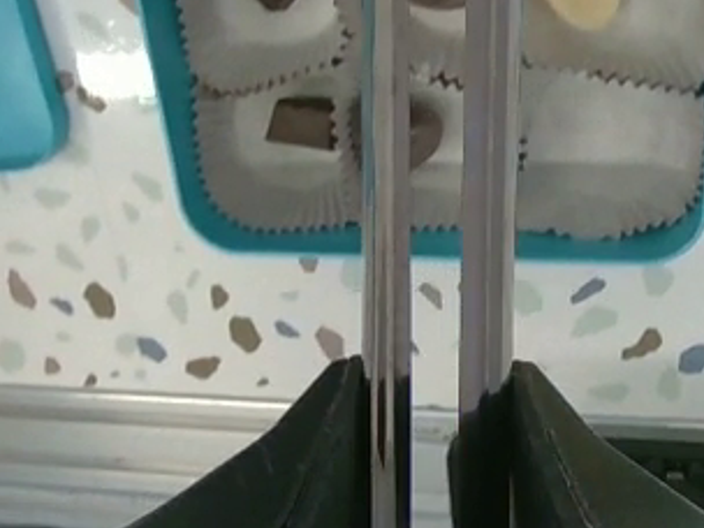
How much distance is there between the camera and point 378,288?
0.140m

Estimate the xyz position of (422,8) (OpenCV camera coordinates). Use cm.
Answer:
(2.5, -8.9, 31.7)

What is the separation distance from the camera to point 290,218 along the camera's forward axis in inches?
13.83

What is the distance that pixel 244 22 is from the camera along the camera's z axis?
337 mm

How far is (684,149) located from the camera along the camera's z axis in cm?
32.4

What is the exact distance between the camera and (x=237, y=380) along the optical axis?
43.4 cm

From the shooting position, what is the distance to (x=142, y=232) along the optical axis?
0.411 m

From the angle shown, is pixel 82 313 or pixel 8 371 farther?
pixel 8 371

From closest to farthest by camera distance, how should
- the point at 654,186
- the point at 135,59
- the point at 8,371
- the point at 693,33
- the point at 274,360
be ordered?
the point at 693,33
the point at 654,186
the point at 135,59
the point at 274,360
the point at 8,371

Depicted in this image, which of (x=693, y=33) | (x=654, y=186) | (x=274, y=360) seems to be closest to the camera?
(x=693, y=33)

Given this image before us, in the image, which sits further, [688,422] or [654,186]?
[688,422]

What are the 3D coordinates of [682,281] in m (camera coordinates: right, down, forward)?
(0.131, 0.007, 0.352)

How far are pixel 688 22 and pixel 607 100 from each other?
39 millimetres

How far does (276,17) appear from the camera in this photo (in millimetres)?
333

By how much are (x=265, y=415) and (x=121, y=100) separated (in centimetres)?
15.8

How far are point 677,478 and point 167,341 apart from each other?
23.7 centimetres

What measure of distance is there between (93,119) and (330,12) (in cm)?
12.2

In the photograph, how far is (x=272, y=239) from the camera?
0.343 meters

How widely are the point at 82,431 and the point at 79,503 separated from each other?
0.159 feet

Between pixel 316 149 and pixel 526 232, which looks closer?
pixel 526 232

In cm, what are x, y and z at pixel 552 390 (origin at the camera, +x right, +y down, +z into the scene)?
(2.7, 1.7, 12.3)

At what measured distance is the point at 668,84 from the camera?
0.970 feet

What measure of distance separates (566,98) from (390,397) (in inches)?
9.04
